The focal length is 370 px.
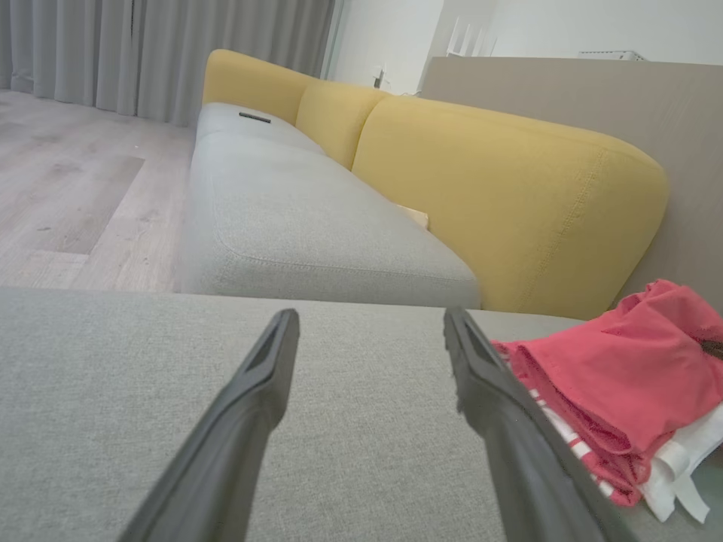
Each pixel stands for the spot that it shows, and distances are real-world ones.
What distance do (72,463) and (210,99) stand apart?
2812mm

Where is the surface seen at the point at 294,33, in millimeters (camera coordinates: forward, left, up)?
(3226, 574, 2048)

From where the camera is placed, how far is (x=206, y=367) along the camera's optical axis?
267mm

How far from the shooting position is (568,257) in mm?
723

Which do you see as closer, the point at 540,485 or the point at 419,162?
the point at 540,485

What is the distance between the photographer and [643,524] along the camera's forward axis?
236 millimetres

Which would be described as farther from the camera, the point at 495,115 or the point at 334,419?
the point at 495,115

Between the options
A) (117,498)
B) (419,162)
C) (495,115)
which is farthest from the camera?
(419,162)

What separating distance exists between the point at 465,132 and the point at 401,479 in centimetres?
95.6

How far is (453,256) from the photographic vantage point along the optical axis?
817 millimetres

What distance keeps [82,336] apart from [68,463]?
4.65 inches

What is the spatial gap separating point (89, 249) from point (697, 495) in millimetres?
1346

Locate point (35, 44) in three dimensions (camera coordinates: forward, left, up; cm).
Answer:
(264.4, 237.8, 165.4)

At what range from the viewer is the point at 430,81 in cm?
176.5

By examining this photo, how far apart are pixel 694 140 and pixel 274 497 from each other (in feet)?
3.39

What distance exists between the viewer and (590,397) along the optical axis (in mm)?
292

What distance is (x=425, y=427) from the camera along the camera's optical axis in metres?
0.26

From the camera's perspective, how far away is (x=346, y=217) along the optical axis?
0.77 m

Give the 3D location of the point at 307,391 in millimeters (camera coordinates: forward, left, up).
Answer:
(268, 40, -89)

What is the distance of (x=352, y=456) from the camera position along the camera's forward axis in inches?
8.89

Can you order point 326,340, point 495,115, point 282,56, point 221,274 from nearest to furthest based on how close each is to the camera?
point 326,340
point 221,274
point 495,115
point 282,56

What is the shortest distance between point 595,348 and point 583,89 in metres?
1.01
